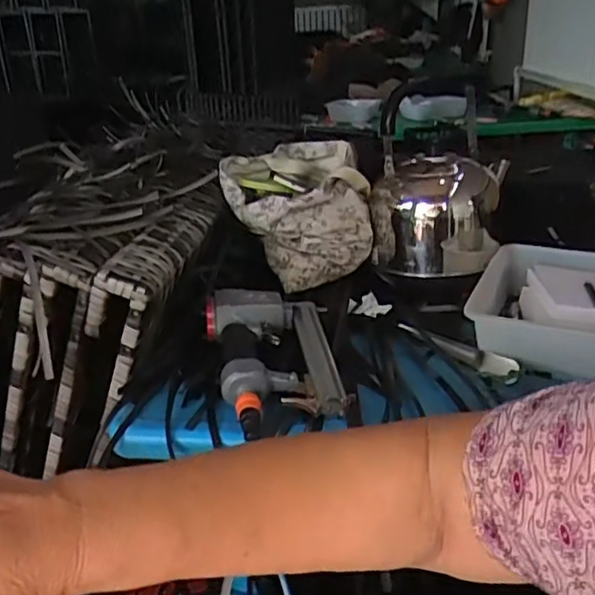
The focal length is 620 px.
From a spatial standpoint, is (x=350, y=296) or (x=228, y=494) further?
(x=350, y=296)

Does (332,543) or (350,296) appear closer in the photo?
(332,543)

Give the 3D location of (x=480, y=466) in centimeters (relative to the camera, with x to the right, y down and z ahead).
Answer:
(9.4, 8.7, 32.1)

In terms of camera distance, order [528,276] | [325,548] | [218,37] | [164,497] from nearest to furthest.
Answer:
[164,497] → [325,548] → [528,276] → [218,37]

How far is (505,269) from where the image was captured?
908mm

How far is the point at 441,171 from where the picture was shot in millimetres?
913

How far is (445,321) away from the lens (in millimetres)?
848

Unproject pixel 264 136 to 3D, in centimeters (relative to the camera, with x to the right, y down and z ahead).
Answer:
(-8.6, -41.9, 162.1)

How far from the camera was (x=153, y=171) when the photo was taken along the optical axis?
40.67 inches

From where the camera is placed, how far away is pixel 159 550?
29.2cm

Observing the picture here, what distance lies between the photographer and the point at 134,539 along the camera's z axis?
286 millimetres

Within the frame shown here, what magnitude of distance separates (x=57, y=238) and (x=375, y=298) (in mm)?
432

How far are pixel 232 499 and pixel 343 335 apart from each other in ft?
1.726

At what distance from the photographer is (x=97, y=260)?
73.6 centimetres

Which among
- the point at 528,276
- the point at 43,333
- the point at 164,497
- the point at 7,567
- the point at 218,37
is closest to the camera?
the point at 7,567

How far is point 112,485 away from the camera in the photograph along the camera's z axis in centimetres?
30.0

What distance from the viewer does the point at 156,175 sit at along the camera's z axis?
1034 millimetres

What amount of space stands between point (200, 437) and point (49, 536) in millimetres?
414

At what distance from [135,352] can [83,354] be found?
6.7 centimetres

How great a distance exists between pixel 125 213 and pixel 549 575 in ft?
2.129

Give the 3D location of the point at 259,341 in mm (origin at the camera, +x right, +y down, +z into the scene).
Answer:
(-49, 57, 805)

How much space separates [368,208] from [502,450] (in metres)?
0.697

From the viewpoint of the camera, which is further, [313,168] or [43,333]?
[313,168]
